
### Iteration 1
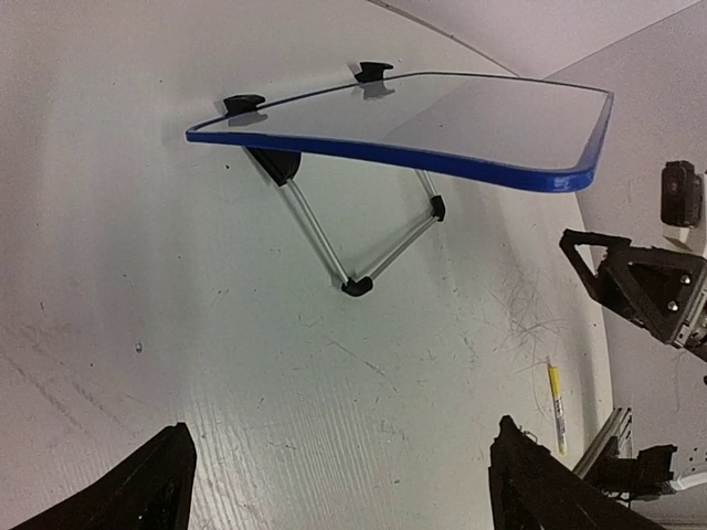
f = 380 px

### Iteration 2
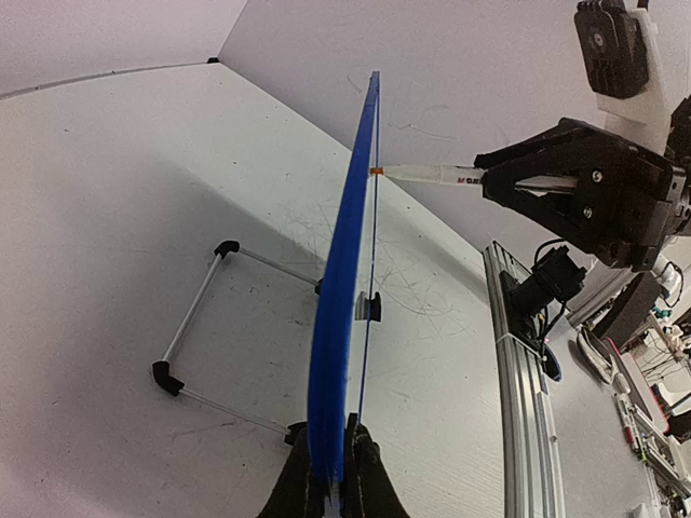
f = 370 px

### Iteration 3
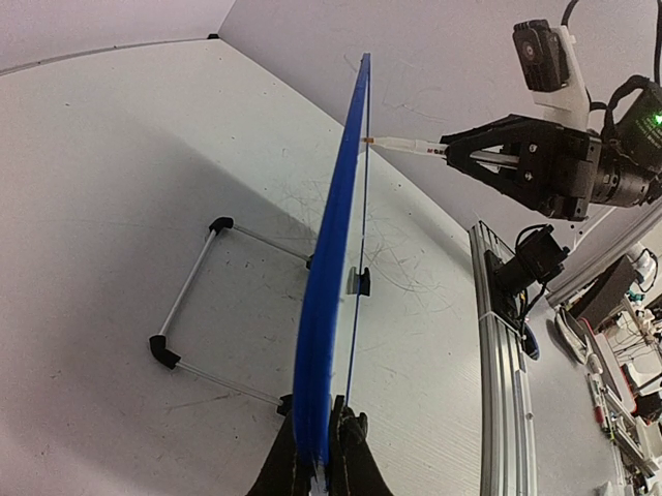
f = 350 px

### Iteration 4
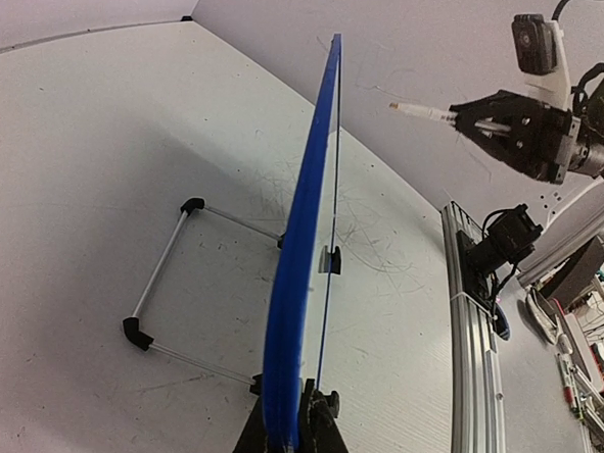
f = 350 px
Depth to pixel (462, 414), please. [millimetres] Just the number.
345
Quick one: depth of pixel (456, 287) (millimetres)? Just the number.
534
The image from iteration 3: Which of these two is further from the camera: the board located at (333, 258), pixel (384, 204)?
pixel (384, 204)
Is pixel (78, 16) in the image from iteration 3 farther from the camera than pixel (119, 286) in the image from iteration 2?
Yes.
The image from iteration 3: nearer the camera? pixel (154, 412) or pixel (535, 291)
pixel (154, 412)
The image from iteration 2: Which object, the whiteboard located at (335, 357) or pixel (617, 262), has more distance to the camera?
pixel (617, 262)
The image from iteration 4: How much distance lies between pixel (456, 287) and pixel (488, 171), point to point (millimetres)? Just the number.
315
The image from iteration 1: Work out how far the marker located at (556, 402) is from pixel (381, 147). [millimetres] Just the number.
491
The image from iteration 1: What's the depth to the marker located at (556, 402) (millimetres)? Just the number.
442
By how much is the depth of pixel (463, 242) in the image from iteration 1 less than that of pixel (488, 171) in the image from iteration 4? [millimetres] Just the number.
309
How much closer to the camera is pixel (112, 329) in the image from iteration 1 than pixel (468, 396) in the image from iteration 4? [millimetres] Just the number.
179
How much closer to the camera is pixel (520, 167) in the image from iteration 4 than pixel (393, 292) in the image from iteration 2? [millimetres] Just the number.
179
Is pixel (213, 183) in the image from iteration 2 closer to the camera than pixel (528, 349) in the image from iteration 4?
Yes.
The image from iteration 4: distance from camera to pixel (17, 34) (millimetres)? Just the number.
312
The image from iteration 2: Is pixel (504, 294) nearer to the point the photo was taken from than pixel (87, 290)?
No.
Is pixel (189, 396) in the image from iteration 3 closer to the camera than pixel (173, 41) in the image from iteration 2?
Yes.
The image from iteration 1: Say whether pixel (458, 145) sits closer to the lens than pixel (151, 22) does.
Yes.
